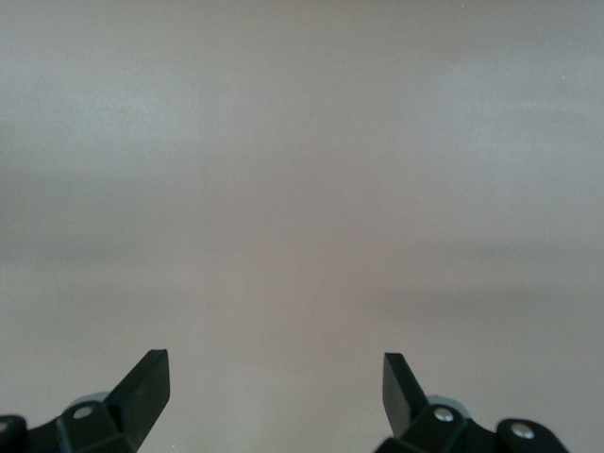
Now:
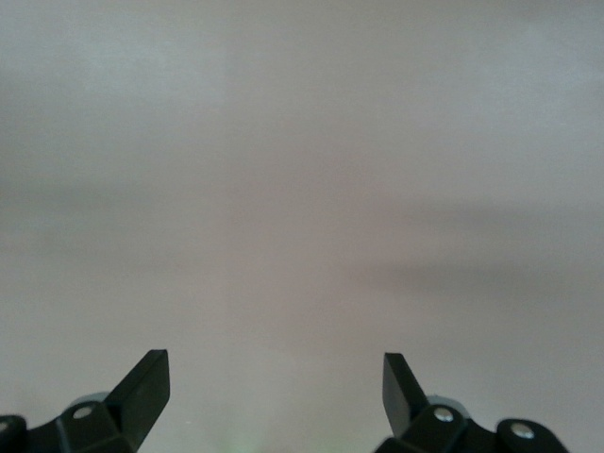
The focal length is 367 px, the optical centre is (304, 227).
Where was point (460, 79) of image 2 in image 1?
[400, 111]
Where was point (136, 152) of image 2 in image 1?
[122, 187]
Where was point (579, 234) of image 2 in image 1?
[522, 241]
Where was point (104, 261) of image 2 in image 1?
[93, 288]
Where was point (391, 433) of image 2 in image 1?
on the gripper
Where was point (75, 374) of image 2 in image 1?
[64, 399]
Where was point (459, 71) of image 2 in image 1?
[399, 104]
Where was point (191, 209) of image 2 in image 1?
[171, 235]
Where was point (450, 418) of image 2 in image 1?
on the gripper
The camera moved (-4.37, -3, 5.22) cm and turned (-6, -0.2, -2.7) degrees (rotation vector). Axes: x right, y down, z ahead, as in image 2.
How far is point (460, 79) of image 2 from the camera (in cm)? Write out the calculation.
Match in image 1: (400, 111)
Lens distortion: small
Without the rotation = (400, 111) rotated by (6, 0.2, 2.7) degrees = (412, 72)
Disparity in x = 412 - 460 = -48 px
Pixels from centre = 412 - 304 = 108 px
Depth = (focal length · move right - pixels from centre · move ahead) / disparity = (367 · (-4.37) - 108 · 5.22) / (-48) = (-1603.79 - 563.76) / (-48) = -2167.55 / (-48) = 45.2 cm
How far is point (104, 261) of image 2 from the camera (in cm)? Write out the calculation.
Match in image 1: (93, 288)
Lens distortion: small
Without the rotation = (93, 288) rotated by (6, 0.2, 2.7) degrees = (95, 239)
Disparity in y = 239 - 261 = -22 px
Pixels from centre = 239 - 227 = 12 px
Depth = (focal length · move down - pixels from centre · move ahead) / disparity = (367 · (-3) - 12 · 5.22) / (-22) = (-1101 - 62.64) / (-22) = -1163.64 / (-22) = 52.9 cm
